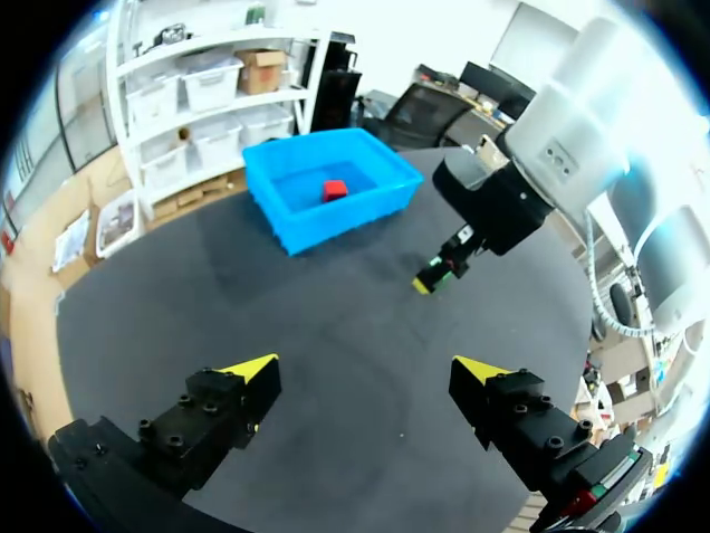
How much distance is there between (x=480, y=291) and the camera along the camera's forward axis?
0.336 m

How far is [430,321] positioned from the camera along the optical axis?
28.5cm

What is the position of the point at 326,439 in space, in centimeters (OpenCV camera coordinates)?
(-3.0, 16.8, 18.3)

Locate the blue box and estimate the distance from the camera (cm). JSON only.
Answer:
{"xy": [316, 228], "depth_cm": 27.7}

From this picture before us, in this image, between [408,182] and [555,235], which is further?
[555,235]

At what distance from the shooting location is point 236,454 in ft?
0.488

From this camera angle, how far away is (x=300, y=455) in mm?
168

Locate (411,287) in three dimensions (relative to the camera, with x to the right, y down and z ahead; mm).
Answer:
(75, 28, 306)

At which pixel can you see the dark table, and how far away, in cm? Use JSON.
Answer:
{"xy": [334, 313], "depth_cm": 26.1}

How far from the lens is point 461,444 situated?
0.654 ft

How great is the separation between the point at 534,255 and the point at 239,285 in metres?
0.600

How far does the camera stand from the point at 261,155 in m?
0.305

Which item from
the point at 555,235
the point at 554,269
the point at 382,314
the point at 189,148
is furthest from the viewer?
the point at 189,148

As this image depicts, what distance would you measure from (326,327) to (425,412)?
0.149 metres

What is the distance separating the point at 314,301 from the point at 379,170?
26.1 centimetres

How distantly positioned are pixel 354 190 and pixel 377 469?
0.398 meters

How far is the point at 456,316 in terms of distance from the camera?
0.298 metres

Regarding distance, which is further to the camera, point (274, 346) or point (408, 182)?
point (408, 182)

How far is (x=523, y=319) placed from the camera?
0.328 m
